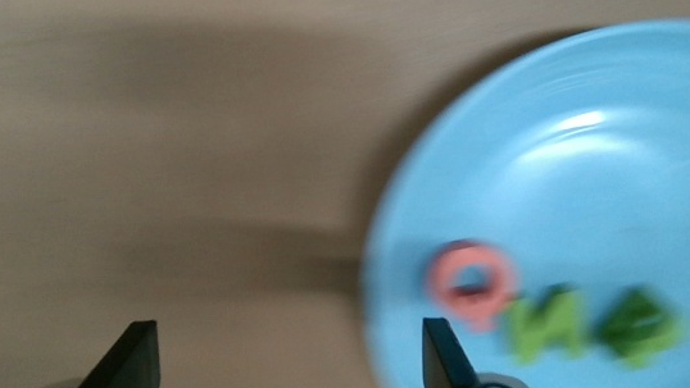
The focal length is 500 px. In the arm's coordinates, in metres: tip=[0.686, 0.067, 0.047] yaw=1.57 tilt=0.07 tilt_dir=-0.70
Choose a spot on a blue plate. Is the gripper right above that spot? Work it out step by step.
Blue plate: at (582, 161)
Where the gripper would land: (301, 272)
Gap right in the picture: about 0.112 m
Gap up in the picture: about 0.049 m
Picture right, in the arm's axes = (cos(yaw), sin(yaw)) = (cos(1.57), sin(1.57)) = (0.001, 1.000)
Picture up, in the arm's axes = (-sin(yaw), cos(yaw)) = (-1.000, 0.001)
Move = gap right * picture right + gap up * picture up = 0.112 * (0.001, 1.000) + 0.049 * (-1.000, 0.001) = (-0.049, 0.112) m
Target = tip + move = (0.686, 0.067) + (-0.049, 0.112) = (0.637, 0.179) m
Length of the move = sqrt((-0.049)^2 + 0.112^2) = 0.122 m
Lined up (within 0.02 m)? 0.122 >= 0.02, so no
